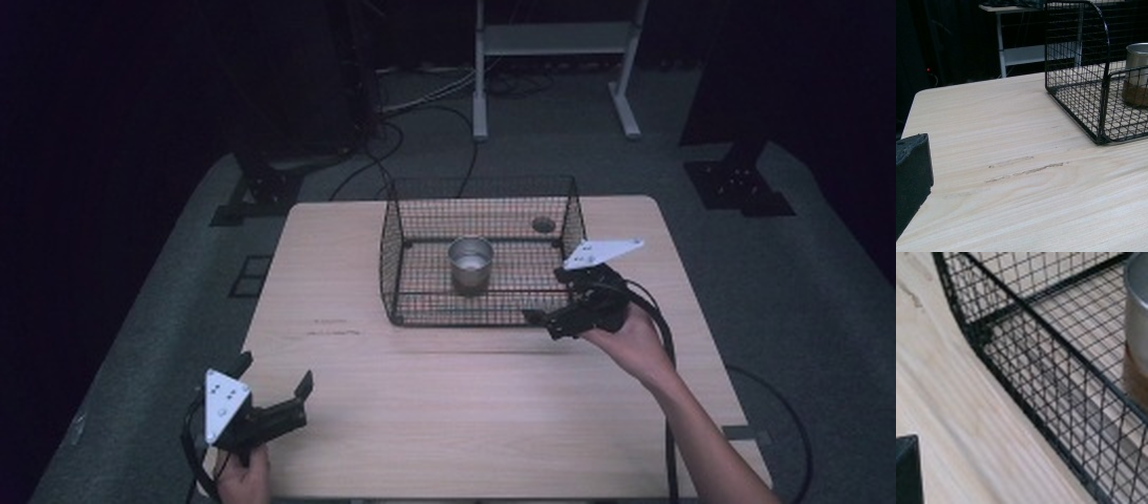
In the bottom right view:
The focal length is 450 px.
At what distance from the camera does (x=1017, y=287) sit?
1.315 feet

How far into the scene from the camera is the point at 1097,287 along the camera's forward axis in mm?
387

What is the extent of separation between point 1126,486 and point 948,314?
212mm

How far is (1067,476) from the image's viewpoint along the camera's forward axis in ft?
0.886

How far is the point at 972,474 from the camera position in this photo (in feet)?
0.919

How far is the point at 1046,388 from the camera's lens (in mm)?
316

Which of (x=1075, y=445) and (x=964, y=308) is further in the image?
(x=964, y=308)

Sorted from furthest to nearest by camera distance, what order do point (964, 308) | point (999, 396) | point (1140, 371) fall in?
point (964, 308), point (999, 396), point (1140, 371)

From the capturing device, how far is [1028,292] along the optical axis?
396 mm

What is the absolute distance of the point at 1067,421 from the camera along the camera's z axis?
0.972 feet

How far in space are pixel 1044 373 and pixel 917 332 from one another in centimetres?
11.6

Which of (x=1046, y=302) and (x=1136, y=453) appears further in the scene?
(x=1046, y=302)

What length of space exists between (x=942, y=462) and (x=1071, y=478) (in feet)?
0.275

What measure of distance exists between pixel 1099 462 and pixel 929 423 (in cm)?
12.1

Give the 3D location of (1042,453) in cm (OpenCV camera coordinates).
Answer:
(1.4, 4.9, 28.3)

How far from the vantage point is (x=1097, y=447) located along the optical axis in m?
0.280

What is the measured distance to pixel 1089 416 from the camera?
0.969 feet

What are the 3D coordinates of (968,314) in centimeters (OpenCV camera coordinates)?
(-4.0, -4.9, 36.5)

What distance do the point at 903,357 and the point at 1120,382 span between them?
168 mm

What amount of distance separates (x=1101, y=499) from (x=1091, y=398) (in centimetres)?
7.8

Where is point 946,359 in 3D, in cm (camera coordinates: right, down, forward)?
(-5.6, -1.3, 35.1)

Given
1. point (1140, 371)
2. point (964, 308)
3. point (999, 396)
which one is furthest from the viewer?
point (964, 308)

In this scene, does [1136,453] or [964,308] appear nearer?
[1136,453]
